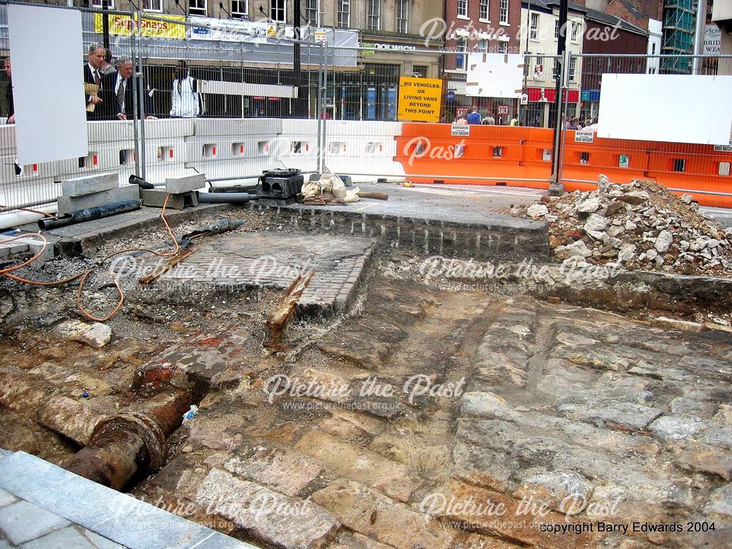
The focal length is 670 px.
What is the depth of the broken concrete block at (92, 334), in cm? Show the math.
Edge pixels: (73, 339), (110, 339)
Actual size ≈ 36.0 cm
Size in pixels = 110 - 73 = 37 px
Depth = focal length · actual size / size in pixels = 670 · 36.0 / 37 = 651.9 cm
